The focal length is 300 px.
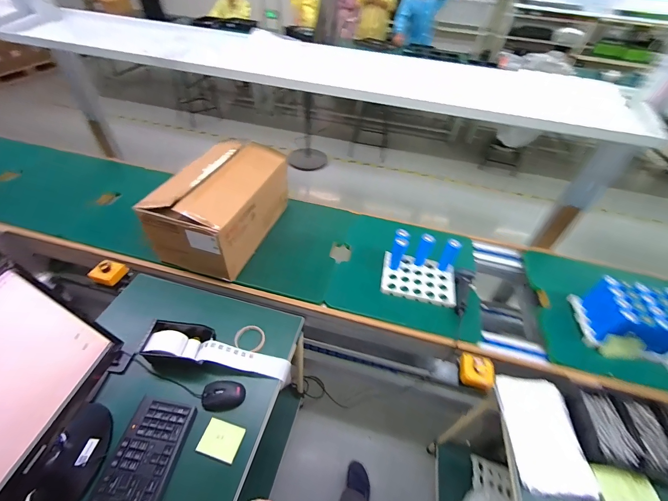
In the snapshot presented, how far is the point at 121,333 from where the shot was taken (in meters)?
0.975

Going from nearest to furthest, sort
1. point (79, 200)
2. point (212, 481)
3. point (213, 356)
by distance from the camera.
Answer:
point (212, 481) → point (213, 356) → point (79, 200)

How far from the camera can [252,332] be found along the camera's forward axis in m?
0.939

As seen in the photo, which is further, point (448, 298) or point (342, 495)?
point (342, 495)

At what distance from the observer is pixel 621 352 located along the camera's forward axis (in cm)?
94.1

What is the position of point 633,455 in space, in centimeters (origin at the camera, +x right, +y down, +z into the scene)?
(69.9, 48.0, 70.7)

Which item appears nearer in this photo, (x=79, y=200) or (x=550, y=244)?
(x=550, y=244)

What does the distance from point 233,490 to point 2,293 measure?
621mm

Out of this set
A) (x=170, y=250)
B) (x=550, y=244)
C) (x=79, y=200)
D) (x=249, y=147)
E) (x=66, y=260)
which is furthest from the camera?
(x=79, y=200)

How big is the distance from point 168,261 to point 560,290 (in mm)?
1383

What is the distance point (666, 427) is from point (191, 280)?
1.445m

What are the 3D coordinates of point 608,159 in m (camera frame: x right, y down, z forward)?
(0.883, -0.294, 0.973)

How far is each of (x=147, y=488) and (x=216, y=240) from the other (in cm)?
59.0

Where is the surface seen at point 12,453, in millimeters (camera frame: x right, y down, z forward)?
(-608, 384, 572)

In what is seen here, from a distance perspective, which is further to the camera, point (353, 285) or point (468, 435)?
point (468, 435)

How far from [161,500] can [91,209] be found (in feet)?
5.585

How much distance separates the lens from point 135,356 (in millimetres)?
869

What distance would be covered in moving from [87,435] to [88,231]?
148.6 cm

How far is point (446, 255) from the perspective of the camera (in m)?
1.063

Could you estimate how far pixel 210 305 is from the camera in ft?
3.492

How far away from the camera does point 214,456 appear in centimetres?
70.9

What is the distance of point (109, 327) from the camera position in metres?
0.974

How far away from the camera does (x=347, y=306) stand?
101.5 centimetres
